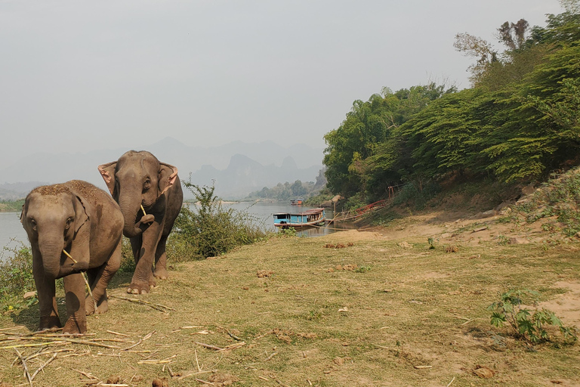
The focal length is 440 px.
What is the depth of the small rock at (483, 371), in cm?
387.7
